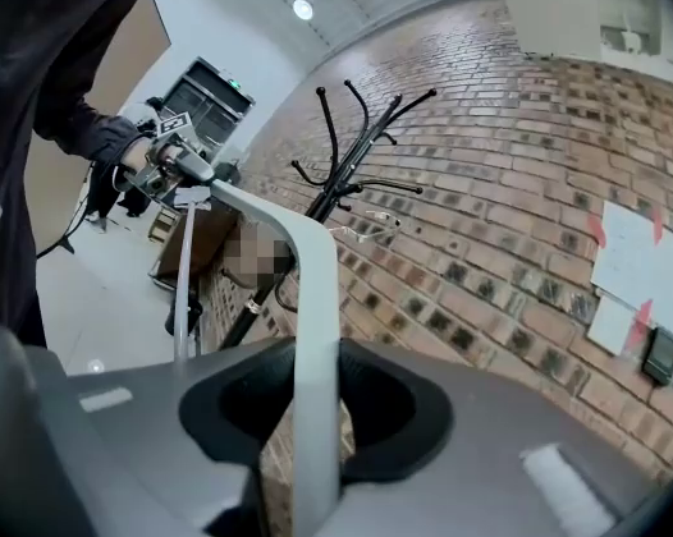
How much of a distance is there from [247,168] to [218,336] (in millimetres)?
2587

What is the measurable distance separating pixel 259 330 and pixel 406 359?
0.89m

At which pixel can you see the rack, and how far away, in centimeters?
(334,186), 46.4 centimeters

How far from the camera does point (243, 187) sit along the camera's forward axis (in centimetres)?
219.8

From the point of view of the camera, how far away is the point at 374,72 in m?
1.18

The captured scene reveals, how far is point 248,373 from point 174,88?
20.370 feet

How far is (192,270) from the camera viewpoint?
1.39 meters

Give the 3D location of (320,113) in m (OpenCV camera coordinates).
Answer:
(-0.128, -1.483, 1.512)

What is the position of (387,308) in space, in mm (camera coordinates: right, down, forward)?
(137, 110, 523)

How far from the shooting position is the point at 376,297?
0.55 meters

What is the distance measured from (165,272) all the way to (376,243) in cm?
166.9

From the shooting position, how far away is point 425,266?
0.49m

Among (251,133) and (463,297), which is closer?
(463,297)

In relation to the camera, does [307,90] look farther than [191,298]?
Yes

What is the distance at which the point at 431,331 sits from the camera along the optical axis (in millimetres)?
431

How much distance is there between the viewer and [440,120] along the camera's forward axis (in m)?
0.60

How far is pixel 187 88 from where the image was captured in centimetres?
268.7

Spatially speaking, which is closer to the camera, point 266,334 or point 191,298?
point 266,334
